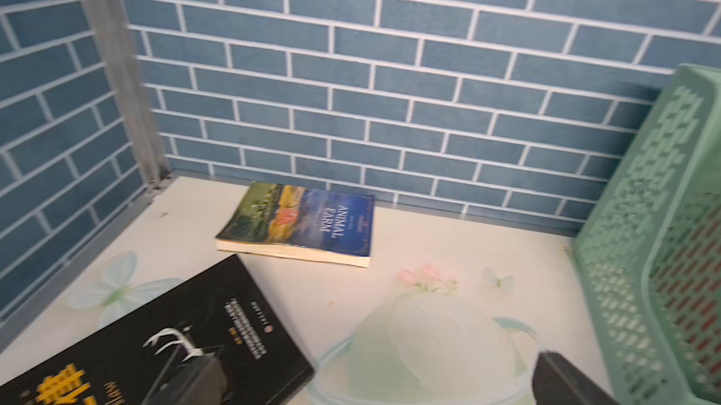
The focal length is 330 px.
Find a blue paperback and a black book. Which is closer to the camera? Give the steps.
Blue paperback: pixel (300, 222), depth: about 48.8 cm
Black book: pixel (120, 368), depth: about 28.1 cm
Depths: 28.1 < 48.8
Answer: black book
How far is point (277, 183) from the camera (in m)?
0.560
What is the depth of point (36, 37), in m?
0.401
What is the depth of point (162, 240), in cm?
45.5
